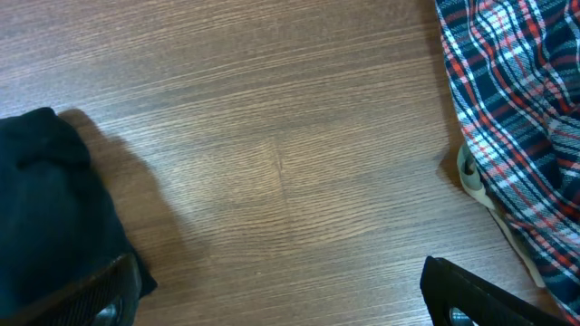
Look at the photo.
**Before grasping the plaid shirt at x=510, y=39, what lateral and vertical alignment move is needed? Roughly is fine. Write numbers in words.**
right: seven inches, up: three inches

**How much does the wrist need to advance for the fingertips to be even with the plaid shirt? Roughly is fine. Write numbers in words.**
eight inches

